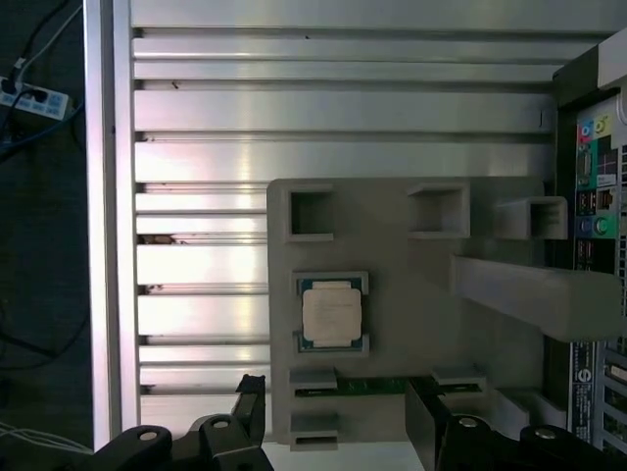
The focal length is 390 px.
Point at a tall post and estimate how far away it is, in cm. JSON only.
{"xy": [533, 288], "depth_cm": 18.6}
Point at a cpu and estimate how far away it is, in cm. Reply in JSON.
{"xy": [329, 314], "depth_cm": 28.5}
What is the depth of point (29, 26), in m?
1.086
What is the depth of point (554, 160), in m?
0.305
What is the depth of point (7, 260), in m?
1.101
